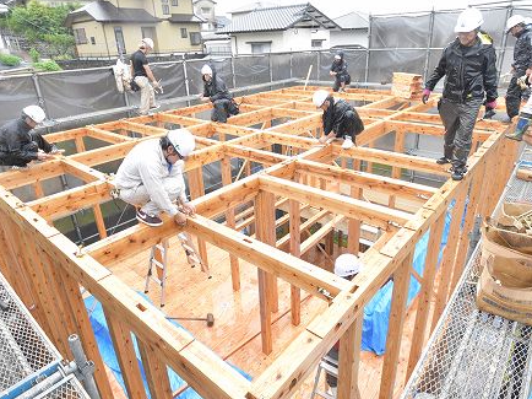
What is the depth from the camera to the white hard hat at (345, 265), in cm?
384.8
